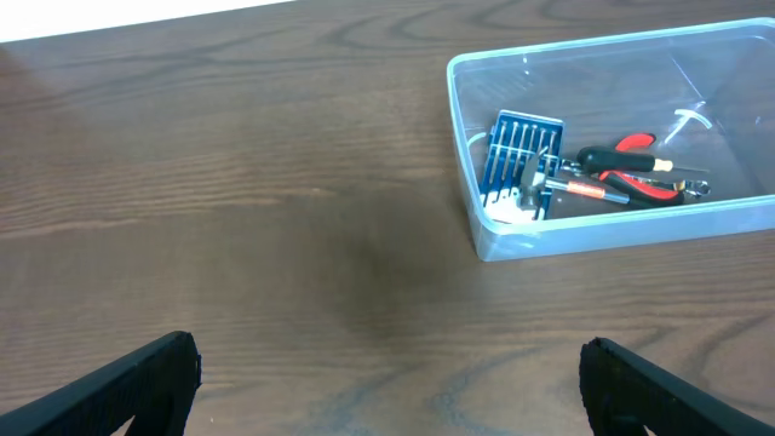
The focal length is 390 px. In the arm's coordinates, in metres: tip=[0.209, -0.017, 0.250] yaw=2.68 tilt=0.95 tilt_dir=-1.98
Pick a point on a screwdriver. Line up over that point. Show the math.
Screwdriver: at (601, 159)
Where the gripper would land: (411, 406)
Offset right in the picture ~ 0.184 m
Offset up in the picture ~ 0.209 m
Picture right, in the arm's axes = (cos(yaw), sin(yaw)) = (cos(2.68), sin(2.68)) = (-0.895, 0.445)
Picture up, in the arm's axes = (-sin(yaw), cos(yaw)) = (-0.445, -0.895)
Move = offset right * picture right + offset up * picture up = 0.184 * (-0.895, 0.445) + 0.209 * (-0.445, -0.895) = (-0.258, -0.105) m
Goal = tip + move = (0.209, -0.017) + (-0.258, -0.105) = (-0.049, -0.122) m
Distance to move = sqrt((-0.258)**2 + (-0.105)**2) = 0.279 m
Already lined up (within 0.02 m)? 0.279 >= 0.02, so no
